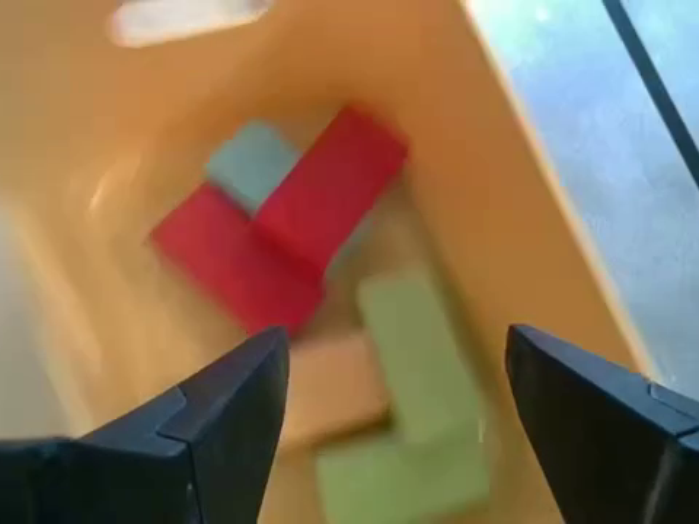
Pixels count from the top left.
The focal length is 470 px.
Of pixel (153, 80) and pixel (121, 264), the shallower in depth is pixel (153, 80).
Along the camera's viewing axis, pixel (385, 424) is 6.7 in out.
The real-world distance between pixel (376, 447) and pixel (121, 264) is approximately 4.4 in.
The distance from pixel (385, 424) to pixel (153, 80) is 5.4 in.
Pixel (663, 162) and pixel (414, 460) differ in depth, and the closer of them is pixel (414, 460).
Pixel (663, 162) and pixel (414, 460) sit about 7.6 in from each other.
